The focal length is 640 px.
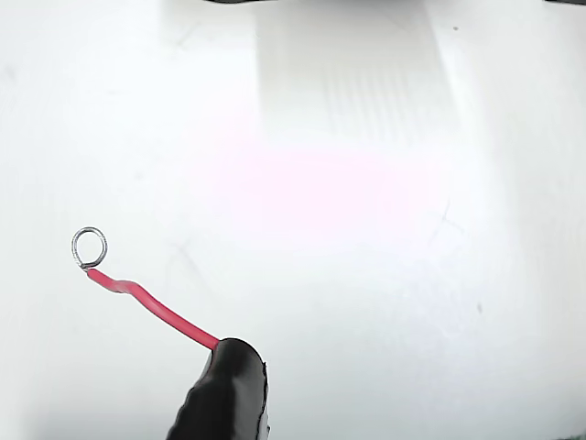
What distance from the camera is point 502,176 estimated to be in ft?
0.88

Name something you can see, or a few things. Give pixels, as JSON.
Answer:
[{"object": "red wire", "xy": [150, 307]}, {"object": "silvery ring terminal", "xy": [90, 247]}]

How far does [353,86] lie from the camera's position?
291mm

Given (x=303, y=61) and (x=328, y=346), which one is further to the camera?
(x=303, y=61)

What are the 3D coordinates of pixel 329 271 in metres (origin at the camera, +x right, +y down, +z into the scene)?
(0.008, 0.019, 0.252)

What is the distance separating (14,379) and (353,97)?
200 millimetres

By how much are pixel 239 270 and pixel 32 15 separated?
210mm

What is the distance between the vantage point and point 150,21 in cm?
31.4

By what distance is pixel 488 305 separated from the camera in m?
0.24

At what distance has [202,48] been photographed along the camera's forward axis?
30.4 centimetres

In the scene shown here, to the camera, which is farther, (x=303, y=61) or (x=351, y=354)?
(x=303, y=61)

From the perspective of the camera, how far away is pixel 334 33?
1.002 feet

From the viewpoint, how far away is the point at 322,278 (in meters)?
0.25

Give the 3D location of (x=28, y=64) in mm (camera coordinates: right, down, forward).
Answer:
(-154, -87, 302)

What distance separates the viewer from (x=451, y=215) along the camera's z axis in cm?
26.2

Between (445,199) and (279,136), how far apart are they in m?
0.08

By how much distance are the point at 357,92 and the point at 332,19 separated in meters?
0.05
